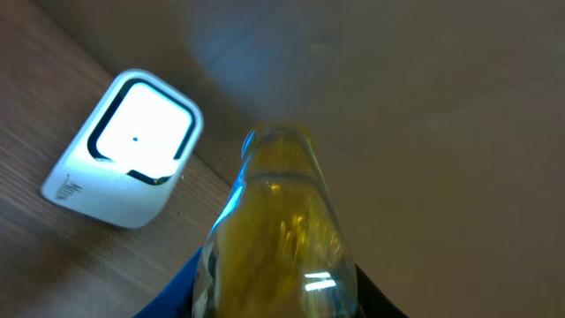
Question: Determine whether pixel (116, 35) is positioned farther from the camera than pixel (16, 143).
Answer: Yes.

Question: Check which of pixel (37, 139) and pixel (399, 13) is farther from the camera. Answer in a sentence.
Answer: When pixel (37, 139) and pixel (399, 13) are compared by camera distance, the farther is pixel (37, 139).

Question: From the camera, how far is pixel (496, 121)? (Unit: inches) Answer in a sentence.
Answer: Seen from the camera, pixel (496, 121) lies at a depth of 8.2 inches.

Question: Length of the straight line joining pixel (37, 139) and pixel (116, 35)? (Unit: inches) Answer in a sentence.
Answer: The 3D distance between pixel (37, 139) and pixel (116, 35) comes to 5.0 inches.

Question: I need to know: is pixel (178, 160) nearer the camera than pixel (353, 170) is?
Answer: Yes.

